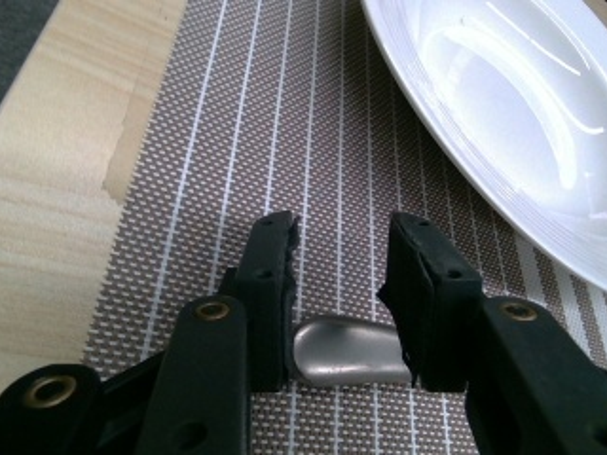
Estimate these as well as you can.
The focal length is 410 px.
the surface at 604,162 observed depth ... 8.4 inches
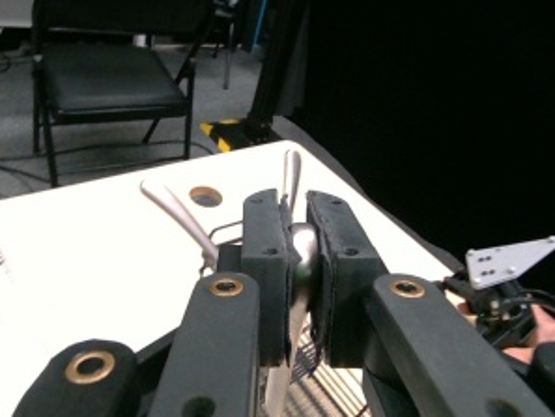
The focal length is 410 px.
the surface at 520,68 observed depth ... 41.9 inches
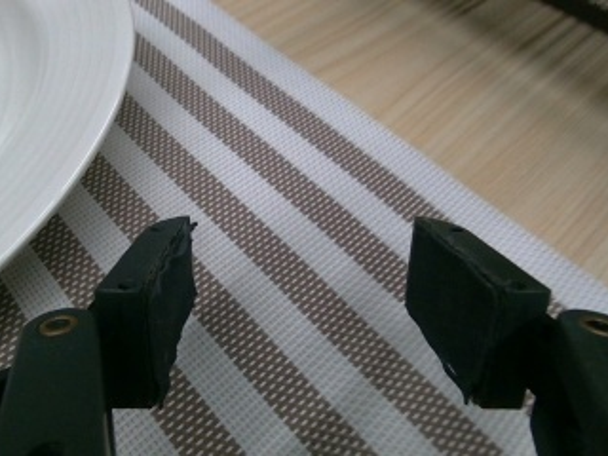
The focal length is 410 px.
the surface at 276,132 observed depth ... 5.8 inches
